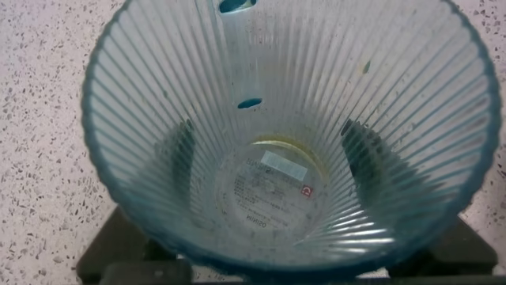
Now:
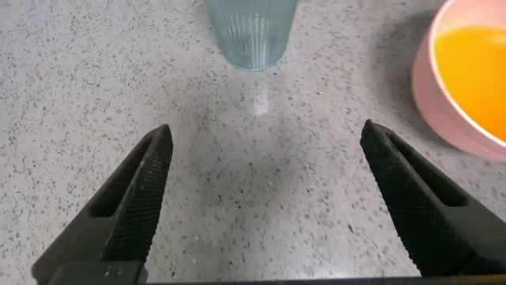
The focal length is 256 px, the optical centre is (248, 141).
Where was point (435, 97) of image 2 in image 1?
out of view
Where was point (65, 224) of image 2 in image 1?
out of view
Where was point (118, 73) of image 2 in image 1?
[63, 191]
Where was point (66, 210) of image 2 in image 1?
out of view
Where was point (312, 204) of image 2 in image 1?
out of view
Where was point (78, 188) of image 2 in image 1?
out of view
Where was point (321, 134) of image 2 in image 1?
out of view
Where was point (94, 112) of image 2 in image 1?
[22, 259]
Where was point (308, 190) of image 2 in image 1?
out of view
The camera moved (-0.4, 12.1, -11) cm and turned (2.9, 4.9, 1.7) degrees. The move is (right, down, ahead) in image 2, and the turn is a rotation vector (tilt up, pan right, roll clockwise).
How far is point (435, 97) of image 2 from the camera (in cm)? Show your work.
In image 1: out of view, so can't triangulate
Depth by eye ≈ 18.6 cm
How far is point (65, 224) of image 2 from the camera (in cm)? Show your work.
In image 1: out of view, so can't triangulate
Depth by eye ≈ 23.1 cm
